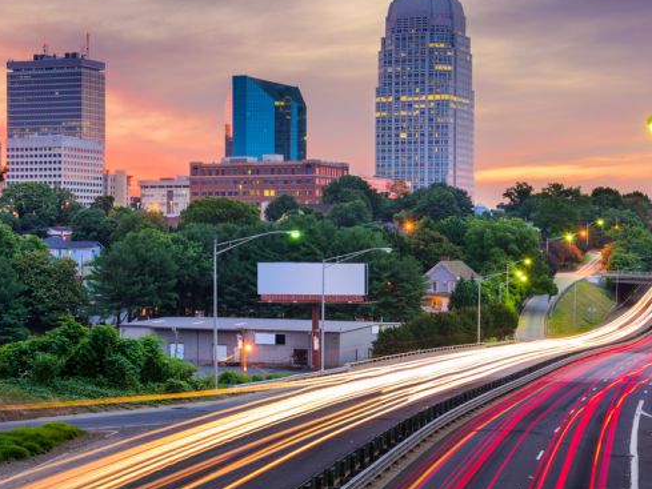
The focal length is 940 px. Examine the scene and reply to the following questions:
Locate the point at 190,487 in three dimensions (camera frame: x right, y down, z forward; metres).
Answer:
(-4.02, 7.20, 27.82)

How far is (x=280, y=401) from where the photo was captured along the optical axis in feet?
162

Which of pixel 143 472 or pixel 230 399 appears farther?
pixel 230 399

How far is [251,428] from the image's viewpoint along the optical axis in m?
39.5

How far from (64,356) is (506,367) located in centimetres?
3939

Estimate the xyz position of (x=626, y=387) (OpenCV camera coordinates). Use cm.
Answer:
(2099, 999, 6479)

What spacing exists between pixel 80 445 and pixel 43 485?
22.6 feet

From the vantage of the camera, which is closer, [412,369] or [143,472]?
[143,472]

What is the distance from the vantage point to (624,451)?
1450 inches

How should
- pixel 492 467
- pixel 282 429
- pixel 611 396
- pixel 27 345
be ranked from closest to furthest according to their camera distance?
pixel 492 467
pixel 282 429
pixel 27 345
pixel 611 396

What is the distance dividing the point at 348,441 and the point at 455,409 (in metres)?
9.03

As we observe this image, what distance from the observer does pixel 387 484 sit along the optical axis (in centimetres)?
2938

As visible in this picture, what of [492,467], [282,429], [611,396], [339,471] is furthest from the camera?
[611,396]

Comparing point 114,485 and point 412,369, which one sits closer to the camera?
point 114,485

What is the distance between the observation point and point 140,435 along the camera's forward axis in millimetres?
37142

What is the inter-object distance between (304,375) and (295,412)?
1996 cm

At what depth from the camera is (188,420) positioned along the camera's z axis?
41.7m

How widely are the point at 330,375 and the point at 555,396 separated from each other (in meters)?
17.2

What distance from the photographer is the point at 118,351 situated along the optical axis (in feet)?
169

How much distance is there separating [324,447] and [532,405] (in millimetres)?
19579

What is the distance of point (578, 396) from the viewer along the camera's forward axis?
57368mm

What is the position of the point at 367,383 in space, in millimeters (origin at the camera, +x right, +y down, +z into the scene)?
(2706, 9055, 60957)
